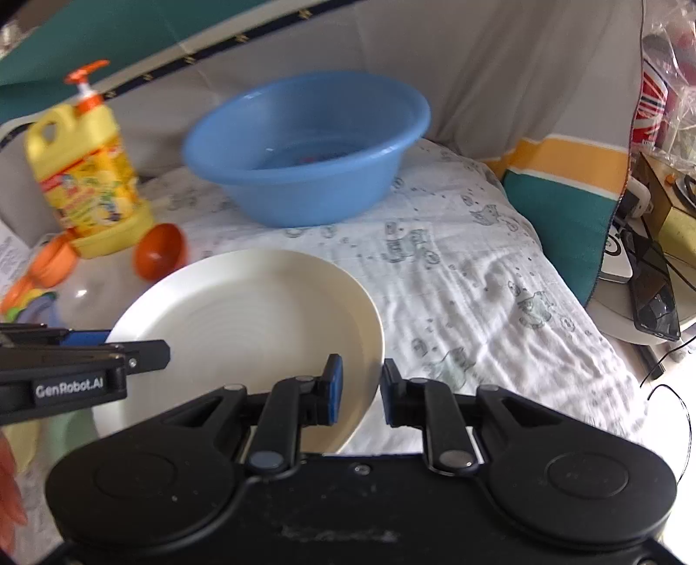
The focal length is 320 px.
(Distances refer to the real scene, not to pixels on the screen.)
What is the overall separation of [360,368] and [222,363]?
0.260ft

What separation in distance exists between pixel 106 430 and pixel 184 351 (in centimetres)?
7.1

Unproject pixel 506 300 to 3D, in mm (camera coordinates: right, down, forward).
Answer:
(118, 11, 245)

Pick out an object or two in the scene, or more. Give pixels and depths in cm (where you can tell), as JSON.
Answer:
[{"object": "phone", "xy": [655, 295]}, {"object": "striped cushion", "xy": [560, 191], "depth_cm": 31.7}]

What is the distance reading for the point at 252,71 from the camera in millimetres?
372

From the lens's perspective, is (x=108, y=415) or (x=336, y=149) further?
(x=336, y=149)

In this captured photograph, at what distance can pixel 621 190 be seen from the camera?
0.243 m

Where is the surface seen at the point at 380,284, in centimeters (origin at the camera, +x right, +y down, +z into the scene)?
(1.7, -0.2, 26.7)

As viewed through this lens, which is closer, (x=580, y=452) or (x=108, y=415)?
(x=580, y=452)

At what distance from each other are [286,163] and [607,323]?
1.486 ft

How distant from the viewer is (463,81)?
0.370m

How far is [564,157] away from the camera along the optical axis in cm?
30.5

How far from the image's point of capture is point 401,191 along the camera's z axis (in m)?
0.356

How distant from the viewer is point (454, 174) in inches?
14.63

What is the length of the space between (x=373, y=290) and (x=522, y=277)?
0.132 m

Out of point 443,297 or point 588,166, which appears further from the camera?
point 588,166

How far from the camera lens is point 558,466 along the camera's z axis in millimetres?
47

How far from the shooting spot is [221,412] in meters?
0.072
